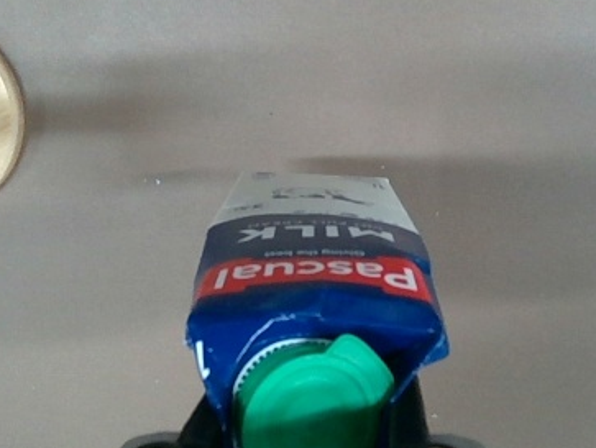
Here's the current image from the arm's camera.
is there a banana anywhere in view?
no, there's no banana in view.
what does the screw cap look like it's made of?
it looks like it's made of plastic.
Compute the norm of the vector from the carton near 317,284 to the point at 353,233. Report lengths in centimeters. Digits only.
3.3
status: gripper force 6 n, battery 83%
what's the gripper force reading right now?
6 n
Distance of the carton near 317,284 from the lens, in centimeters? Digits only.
14.2
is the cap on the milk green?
yes, it's green
